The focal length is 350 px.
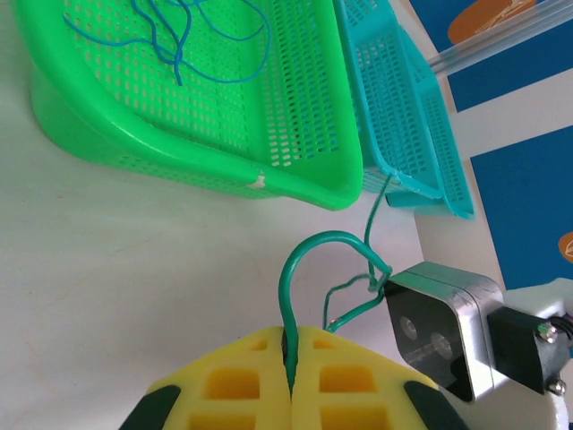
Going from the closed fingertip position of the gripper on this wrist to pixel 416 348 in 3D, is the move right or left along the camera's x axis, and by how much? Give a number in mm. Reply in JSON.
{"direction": "right", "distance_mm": 49}

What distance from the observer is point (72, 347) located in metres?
0.185

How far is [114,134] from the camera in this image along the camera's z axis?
0.441ft

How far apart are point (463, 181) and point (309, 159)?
553 mm

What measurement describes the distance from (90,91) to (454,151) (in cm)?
78.3

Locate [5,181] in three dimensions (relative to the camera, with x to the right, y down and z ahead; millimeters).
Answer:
(-146, -17, 181)

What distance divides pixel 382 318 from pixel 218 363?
0.464m

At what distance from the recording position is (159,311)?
0.757 ft

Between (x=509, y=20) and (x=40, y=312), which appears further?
(x=509, y=20)

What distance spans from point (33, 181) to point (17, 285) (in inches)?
2.21

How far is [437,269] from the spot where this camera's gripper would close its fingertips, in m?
0.075

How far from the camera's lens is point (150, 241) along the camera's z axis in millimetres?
239

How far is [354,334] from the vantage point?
1.391 ft

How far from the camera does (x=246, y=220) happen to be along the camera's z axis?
322mm

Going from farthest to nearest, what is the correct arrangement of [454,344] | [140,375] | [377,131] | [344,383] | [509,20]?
[509,20] → [377,131] → [140,375] → [454,344] → [344,383]

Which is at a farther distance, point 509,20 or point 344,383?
point 509,20

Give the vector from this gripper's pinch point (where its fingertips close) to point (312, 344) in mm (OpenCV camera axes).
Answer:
(4, -5, -12)

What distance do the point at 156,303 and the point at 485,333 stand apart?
0.627ft

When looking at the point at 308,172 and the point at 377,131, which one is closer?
the point at 308,172

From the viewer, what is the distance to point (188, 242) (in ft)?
0.864

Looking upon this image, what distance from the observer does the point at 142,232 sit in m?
0.236

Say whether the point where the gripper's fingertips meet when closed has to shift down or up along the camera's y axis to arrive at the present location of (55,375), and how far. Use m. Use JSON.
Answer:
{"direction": "down", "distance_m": 0.047}

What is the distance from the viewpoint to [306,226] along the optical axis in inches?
15.70

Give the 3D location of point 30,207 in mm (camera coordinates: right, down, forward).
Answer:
(-137, -4, 186)

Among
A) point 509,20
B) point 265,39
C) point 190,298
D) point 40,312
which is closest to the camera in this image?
point 40,312

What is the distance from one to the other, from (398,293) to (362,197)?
42.4 cm

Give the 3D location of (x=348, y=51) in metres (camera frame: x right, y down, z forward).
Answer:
(0.063, -0.166, 0.358)
